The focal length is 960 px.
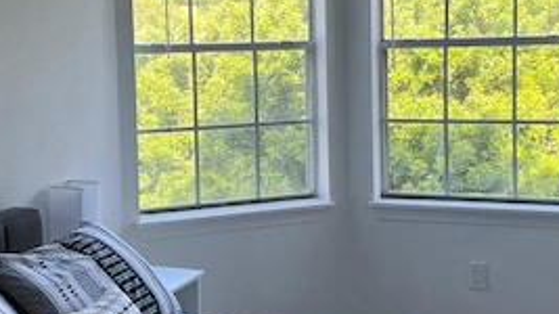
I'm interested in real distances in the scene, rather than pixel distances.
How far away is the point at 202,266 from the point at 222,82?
0.80 m

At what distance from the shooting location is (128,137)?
3.96 meters

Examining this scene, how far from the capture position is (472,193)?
14.2ft

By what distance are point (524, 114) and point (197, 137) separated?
1.41 metres

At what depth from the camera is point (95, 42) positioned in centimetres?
377

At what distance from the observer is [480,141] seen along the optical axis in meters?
4.27

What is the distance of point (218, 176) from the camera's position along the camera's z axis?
421cm

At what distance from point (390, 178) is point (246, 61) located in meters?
0.87

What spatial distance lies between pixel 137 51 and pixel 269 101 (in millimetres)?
654

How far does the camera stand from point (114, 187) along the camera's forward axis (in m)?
3.91

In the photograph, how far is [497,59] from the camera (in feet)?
13.7

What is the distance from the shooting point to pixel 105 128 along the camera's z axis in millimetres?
3857

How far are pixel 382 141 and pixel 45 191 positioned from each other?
1.62m

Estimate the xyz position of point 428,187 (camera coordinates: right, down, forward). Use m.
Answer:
(0.67, 0.14, 4.39)

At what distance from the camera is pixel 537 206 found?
4.22 metres

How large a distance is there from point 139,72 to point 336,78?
91 centimetres

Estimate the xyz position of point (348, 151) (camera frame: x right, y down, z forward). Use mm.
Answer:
(314, -25, 4408)

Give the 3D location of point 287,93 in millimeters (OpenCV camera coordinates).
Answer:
(37, -287, 4311)
